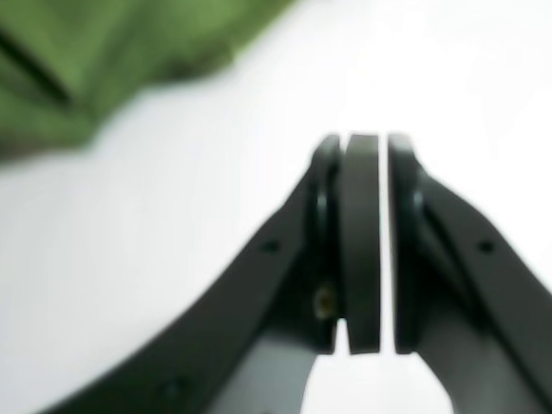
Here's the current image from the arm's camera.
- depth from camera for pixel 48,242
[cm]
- about 26 cm
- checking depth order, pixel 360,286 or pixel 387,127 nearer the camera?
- pixel 360,286
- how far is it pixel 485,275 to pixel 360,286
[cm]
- about 3 cm
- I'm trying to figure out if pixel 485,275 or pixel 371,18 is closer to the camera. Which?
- pixel 485,275
